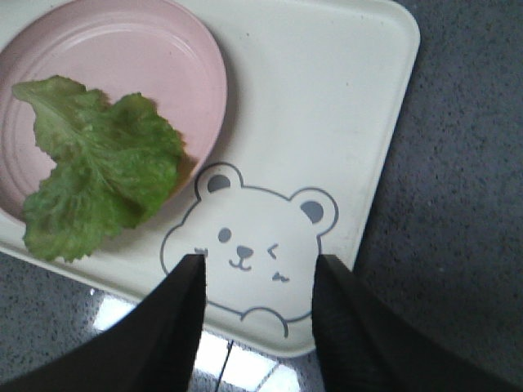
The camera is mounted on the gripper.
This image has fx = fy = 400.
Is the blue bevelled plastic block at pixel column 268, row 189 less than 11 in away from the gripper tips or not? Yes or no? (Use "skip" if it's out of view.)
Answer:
skip
